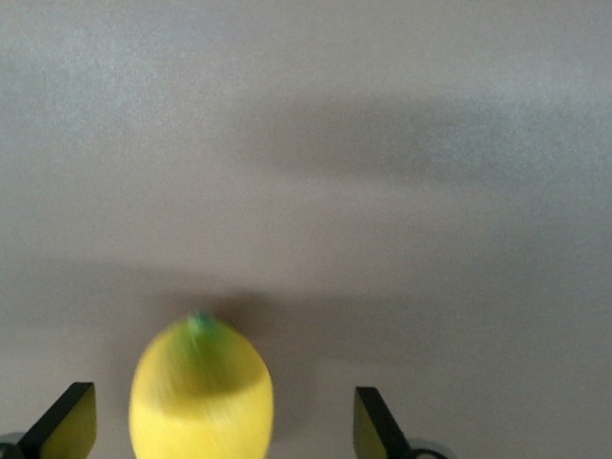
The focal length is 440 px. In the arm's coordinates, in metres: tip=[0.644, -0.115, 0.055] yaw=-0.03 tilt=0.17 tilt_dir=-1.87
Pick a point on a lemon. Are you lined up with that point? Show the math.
Lemon: at (200, 400)
Spot straight below the gripper: (226, 407)
Offset right in the picture ≈ -0.009 m
Offset up in the picture ≈ 0.006 m
Picture right, in the arm's axes = (cos(yaw), sin(yaw)) = (cos(-0.03), sin(-0.03)) = (1.000, -0.030)
Picture up, in the arm's axes = (-sin(yaw), cos(yaw)) = (0.030, 1.000)
Move = offset right · picture right + offset up · picture up = -0.009 · (1.000, -0.030) + 0.006 · (0.030, 1.000) = (-0.009, 0.006) m
Goal = tip + move = (0.644, -0.115) + (-0.009, 0.006) = (0.635, -0.109) m
Distance to move = √((-0.009)² + 0.006²) = 0.011 m
Lined up (within 0.02 m)? 0.011 < 0.02, so yes
